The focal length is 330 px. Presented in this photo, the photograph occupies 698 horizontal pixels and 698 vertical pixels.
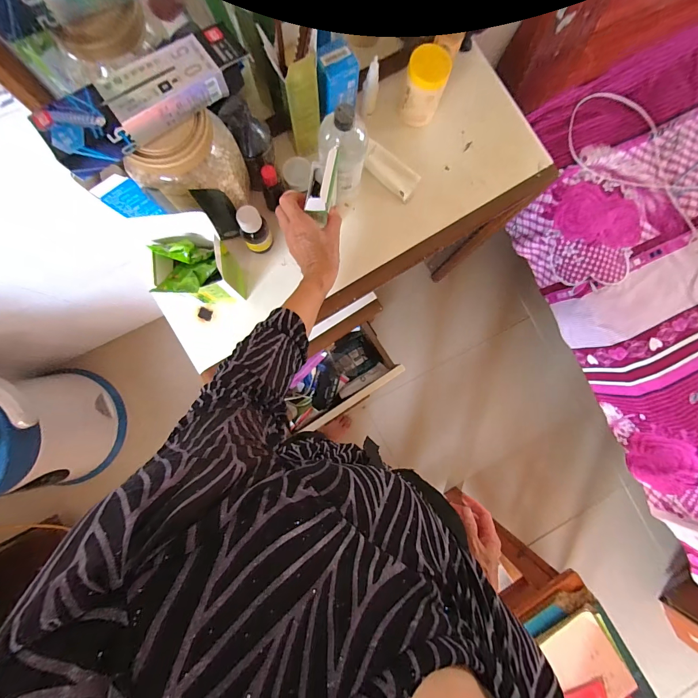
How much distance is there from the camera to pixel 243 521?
163mm

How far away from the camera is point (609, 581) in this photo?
4.702 ft

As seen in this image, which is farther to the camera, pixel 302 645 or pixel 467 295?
pixel 467 295

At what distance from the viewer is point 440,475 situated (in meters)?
1.310

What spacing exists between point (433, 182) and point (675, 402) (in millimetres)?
936

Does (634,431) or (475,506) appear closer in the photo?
(475,506)

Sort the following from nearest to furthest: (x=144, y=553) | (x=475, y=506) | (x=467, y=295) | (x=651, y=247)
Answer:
1. (x=144, y=553)
2. (x=475, y=506)
3. (x=651, y=247)
4. (x=467, y=295)

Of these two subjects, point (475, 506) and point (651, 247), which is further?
point (651, 247)

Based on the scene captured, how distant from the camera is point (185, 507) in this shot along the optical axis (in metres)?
0.157

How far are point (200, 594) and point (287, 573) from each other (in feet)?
0.141

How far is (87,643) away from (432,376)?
51.49 inches

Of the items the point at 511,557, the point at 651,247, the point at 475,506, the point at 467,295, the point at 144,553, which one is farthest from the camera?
the point at 467,295

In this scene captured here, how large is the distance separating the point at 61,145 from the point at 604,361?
127.1 cm

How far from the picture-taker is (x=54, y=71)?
0.491m

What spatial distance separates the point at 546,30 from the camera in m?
0.705

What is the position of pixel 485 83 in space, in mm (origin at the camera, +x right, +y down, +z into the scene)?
(268, -520, 649)

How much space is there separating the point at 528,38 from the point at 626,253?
61.7 cm

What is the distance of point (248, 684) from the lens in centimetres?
12.7

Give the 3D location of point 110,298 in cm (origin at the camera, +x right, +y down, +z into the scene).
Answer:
(-91.4, -19.6, 127.2)

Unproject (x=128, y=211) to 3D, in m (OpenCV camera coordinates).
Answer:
(-0.336, -0.210, 0.505)

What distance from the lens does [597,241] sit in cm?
95.2

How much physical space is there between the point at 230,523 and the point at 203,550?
0.64 inches

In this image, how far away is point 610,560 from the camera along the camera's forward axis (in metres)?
1.425
